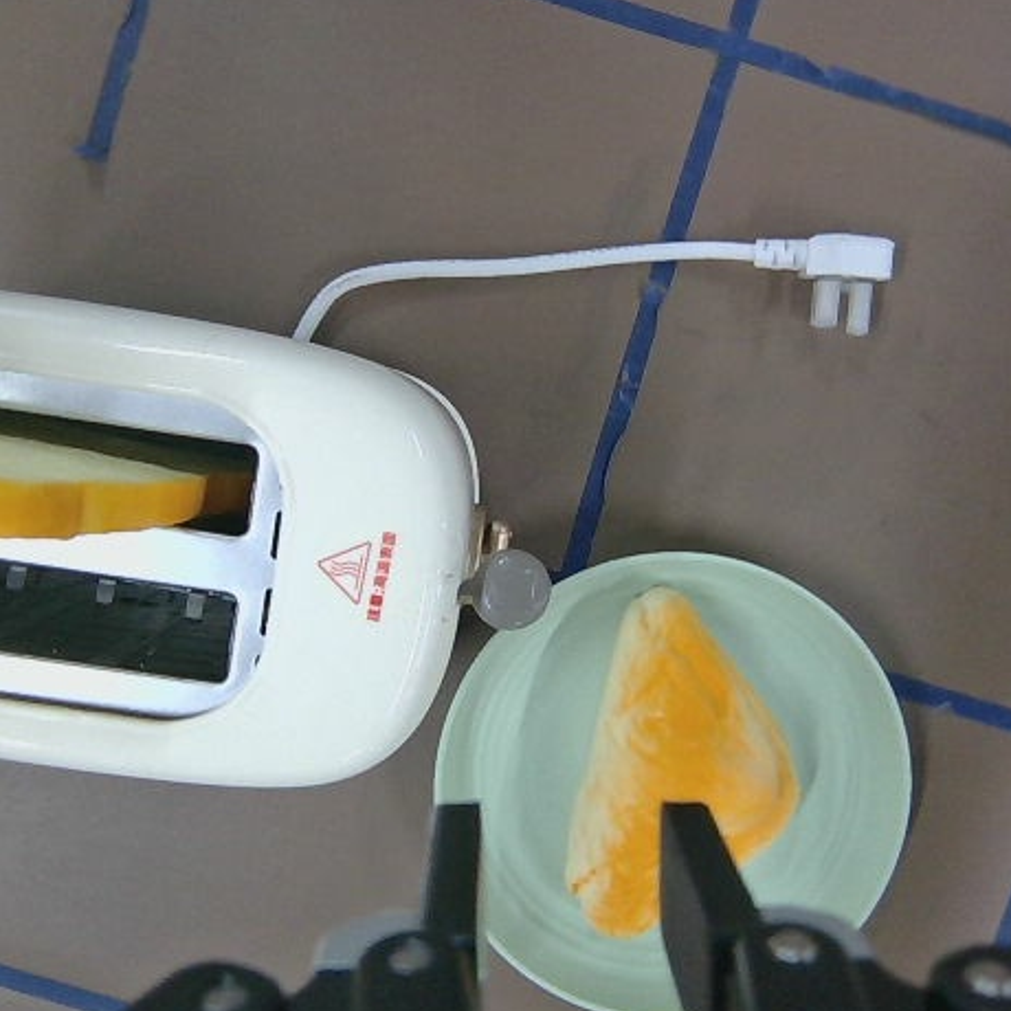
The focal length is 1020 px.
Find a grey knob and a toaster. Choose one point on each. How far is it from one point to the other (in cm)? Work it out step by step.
Grey knob: pixel (506, 590), depth ≈ 30.4 cm
Toaster: pixel (262, 645), depth ≈ 28.4 cm
Offset across the image ≈ 6.9 cm
Depth offset = 30.4 − 28.4 = 2.0 cm
Distance = √(offset across the image² + depth offset²) = √(6.9² + 2.0²) = 7.2 cm
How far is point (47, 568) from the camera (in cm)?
31.8
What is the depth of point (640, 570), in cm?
42.2
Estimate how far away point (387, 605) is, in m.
0.279
